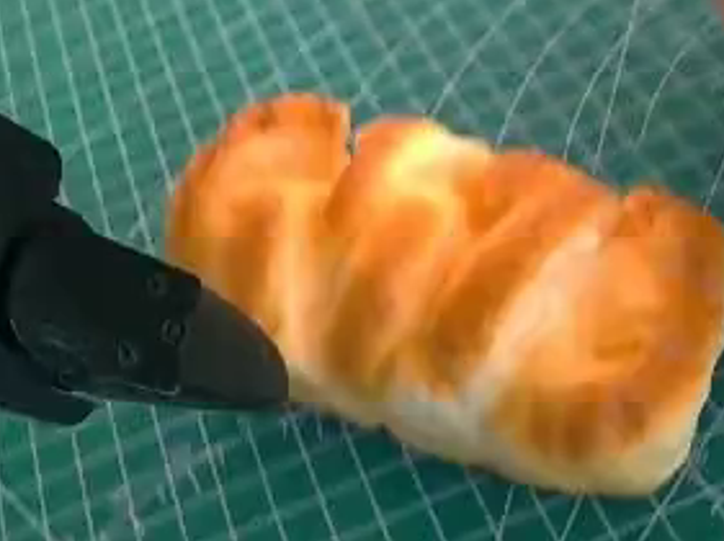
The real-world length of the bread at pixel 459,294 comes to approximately 10.6 cm.
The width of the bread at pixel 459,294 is 6.0 cm.
